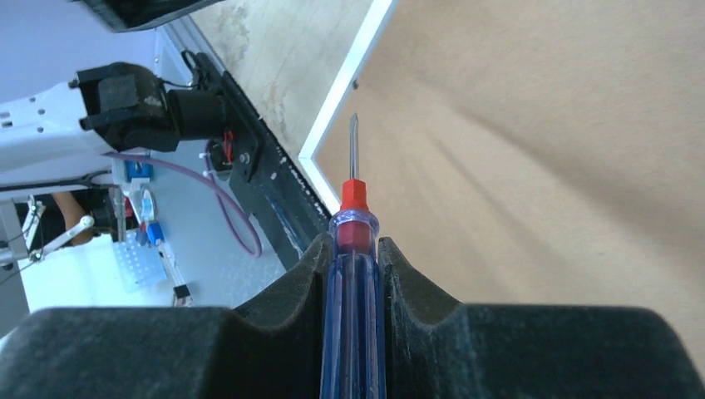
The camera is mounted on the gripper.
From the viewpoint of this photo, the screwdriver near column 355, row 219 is 14.0 centimeters away.
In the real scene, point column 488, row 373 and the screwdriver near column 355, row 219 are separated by 11.0 centimeters, point to point.
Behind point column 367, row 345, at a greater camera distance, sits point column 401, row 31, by 13.4 centimeters.
